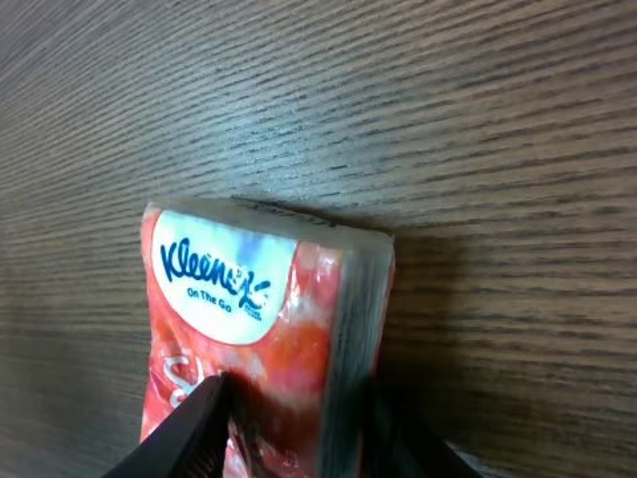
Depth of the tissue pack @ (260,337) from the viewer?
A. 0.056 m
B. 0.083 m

B. 0.083 m

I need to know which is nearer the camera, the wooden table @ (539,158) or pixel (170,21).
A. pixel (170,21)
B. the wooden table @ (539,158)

B. the wooden table @ (539,158)

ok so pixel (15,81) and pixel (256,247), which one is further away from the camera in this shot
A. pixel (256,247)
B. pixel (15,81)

B. pixel (15,81)

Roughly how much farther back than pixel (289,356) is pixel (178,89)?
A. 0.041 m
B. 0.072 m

A. 0.041 m

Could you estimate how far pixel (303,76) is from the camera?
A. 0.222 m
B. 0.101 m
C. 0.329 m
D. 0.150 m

B. 0.101 m

